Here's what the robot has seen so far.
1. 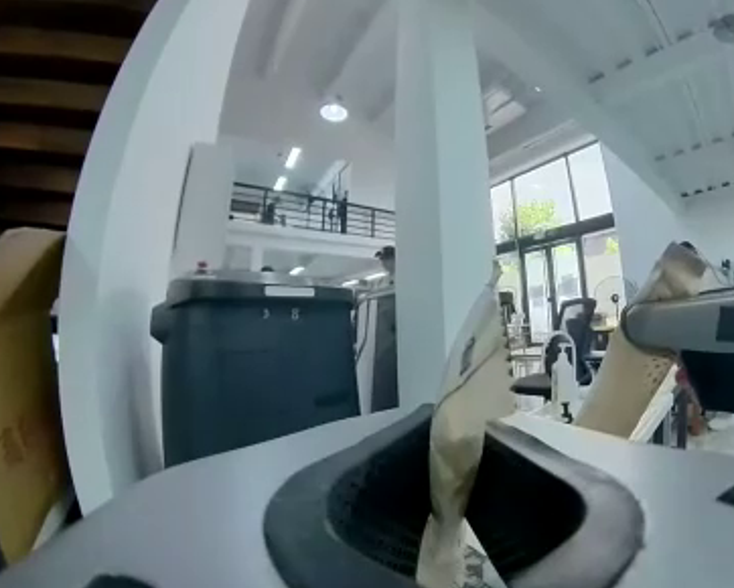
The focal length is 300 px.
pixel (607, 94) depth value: 1.50 m
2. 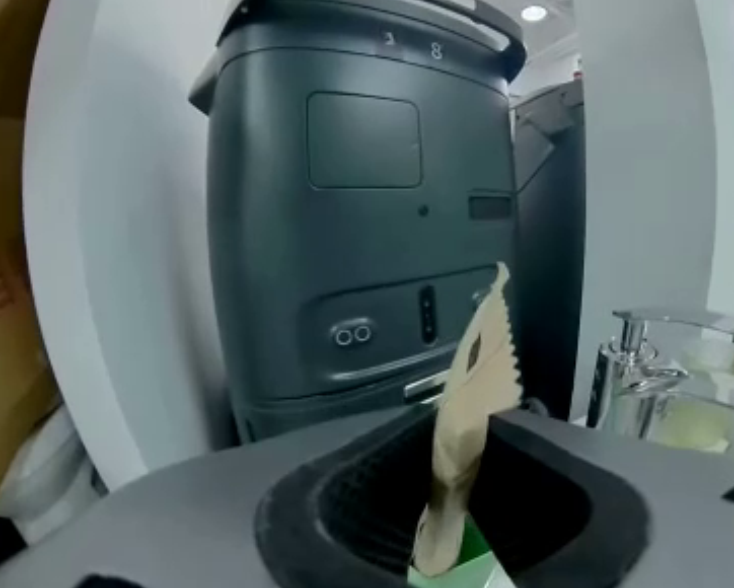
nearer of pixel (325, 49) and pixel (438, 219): pixel (325, 49)
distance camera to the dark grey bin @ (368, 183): 0.39 m
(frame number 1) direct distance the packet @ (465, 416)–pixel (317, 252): 6.52 m
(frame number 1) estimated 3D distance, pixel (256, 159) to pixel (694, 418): 7.53 m
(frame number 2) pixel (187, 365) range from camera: 0.59 m
